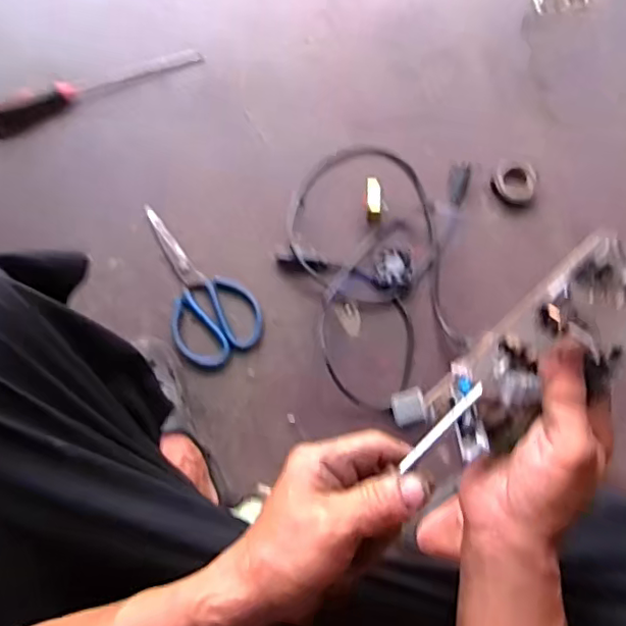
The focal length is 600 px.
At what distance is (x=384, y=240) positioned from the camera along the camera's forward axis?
80.4 cm

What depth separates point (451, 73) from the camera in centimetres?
85.1

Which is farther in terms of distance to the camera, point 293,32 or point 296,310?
point 293,32

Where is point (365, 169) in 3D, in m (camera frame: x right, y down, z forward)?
(0.073, -0.199, 0.835)

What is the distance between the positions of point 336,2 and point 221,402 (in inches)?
23.65

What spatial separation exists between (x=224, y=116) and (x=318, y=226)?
0.694 ft

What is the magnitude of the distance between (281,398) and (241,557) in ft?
1.438

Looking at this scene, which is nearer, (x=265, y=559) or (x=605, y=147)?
(x=265, y=559)

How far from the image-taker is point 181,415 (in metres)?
0.701

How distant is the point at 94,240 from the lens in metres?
0.781

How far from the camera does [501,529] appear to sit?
0.331 metres

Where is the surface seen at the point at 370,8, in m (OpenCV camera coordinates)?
(0.084, -0.446, 0.880)

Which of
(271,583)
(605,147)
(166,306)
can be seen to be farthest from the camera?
(605,147)

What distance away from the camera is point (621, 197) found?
0.842 meters

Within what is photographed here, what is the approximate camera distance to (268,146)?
84.1 cm

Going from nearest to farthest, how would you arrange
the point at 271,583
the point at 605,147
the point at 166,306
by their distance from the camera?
1. the point at 271,583
2. the point at 166,306
3. the point at 605,147

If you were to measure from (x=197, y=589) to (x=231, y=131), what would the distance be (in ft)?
2.170

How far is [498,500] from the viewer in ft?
1.107

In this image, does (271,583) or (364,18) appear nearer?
(271,583)

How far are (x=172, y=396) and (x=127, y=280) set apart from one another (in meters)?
0.172

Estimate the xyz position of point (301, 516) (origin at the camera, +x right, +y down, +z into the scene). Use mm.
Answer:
(-6, 106, 312)

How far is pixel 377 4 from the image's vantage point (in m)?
0.880

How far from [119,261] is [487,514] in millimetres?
591
